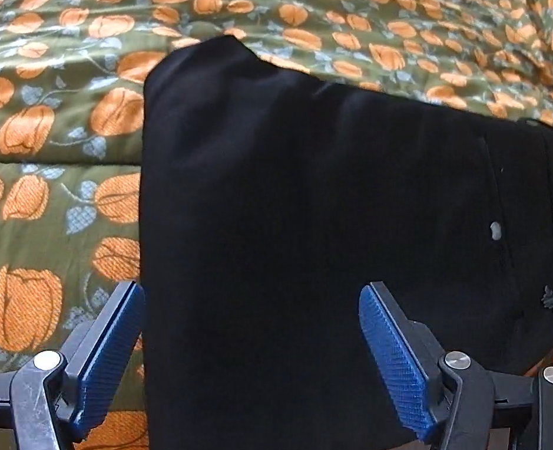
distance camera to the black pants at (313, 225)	19.3 cm
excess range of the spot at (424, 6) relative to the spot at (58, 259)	30.3 cm
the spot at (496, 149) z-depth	23.4 cm
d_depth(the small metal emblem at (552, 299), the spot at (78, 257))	3.5 cm
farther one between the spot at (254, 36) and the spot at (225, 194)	the spot at (254, 36)
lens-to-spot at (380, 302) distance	10.6 cm
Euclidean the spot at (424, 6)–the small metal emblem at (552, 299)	48.9 cm
